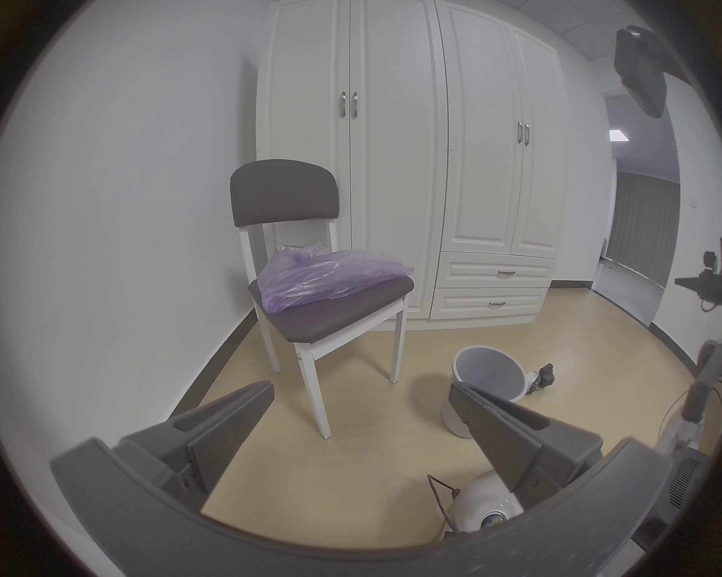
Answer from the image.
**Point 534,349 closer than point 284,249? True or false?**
False

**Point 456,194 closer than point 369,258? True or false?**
False

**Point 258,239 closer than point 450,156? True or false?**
False

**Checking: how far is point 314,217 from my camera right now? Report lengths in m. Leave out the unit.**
0.67

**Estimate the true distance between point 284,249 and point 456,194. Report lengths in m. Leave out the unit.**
0.72

